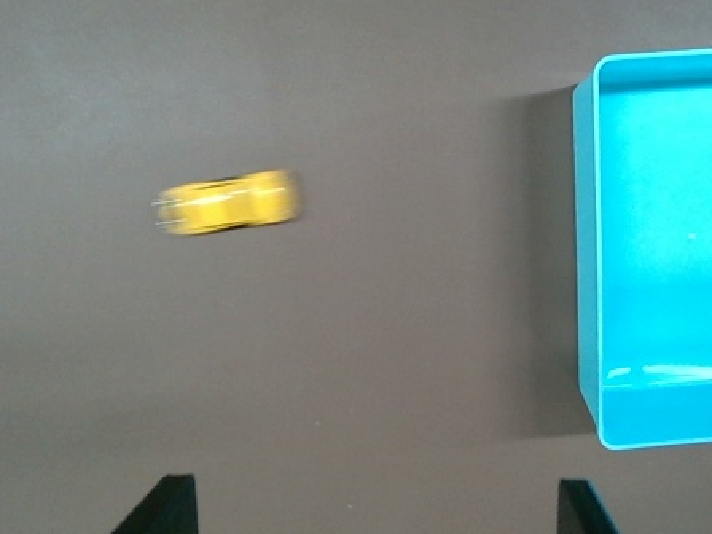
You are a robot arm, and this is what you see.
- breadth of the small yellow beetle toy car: 4.5 centimetres
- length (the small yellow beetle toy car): 13.5 centimetres
